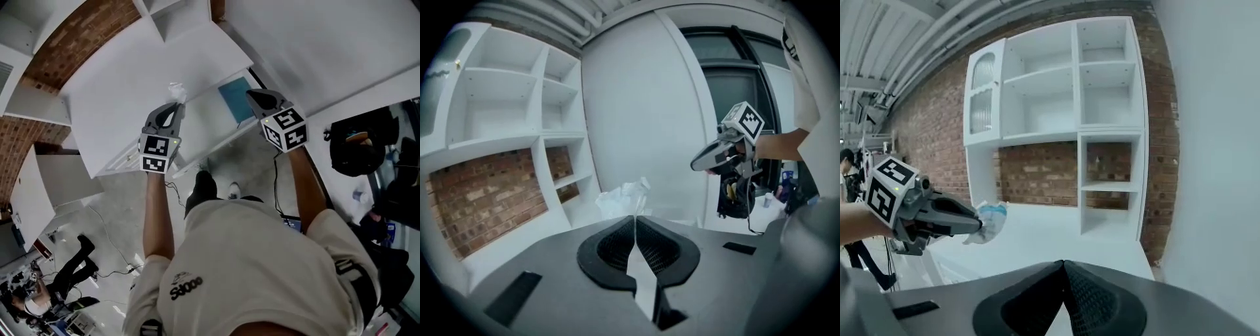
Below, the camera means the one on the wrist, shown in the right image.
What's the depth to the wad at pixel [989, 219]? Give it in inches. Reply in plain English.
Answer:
Looking through the camera, the wad at pixel [989, 219] is about 8.9 in away.
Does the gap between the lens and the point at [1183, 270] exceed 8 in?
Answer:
yes
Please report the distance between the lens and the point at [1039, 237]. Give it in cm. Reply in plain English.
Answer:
Relative to the camera, the point at [1039, 237] sits at a depth of 65.1 cm.
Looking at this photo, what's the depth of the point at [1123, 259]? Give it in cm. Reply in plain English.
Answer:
Looking through the camera, the point at [1123, 259] is about 42.3 cm away.
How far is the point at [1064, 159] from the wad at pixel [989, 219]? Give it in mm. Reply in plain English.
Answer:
Going straight from the point at [1064, 159] to the wad at pixel [989, 219] covers 779 mm.
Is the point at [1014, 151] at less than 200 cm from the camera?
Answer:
yes
